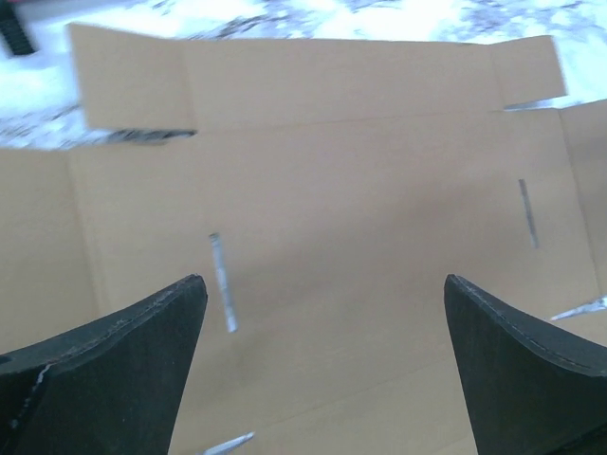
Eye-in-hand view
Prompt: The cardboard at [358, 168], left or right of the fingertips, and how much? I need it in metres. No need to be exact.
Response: Just about 0.02 metres right.

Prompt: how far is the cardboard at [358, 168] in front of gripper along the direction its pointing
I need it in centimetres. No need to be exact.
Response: Close to 14 centimetres.

